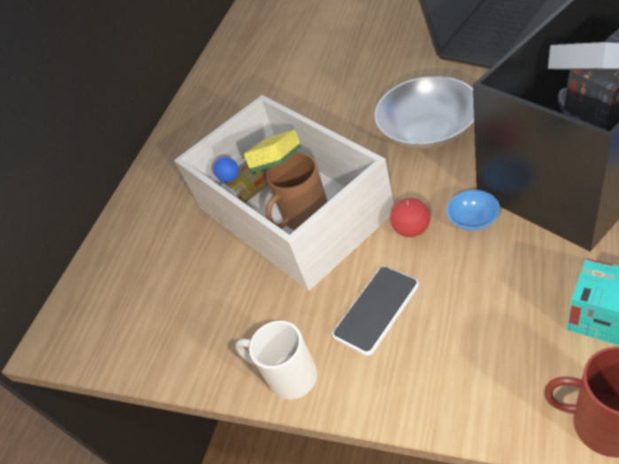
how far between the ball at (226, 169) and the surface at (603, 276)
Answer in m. Close to 0.602 meters.
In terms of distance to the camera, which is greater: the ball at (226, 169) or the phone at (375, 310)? the ball
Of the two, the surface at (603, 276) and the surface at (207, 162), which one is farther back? I'd go with the surface at (207, 162).
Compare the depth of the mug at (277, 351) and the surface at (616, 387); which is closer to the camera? That's the surface at (616, 387).
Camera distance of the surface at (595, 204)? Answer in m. About 0.800 meters from the camera.
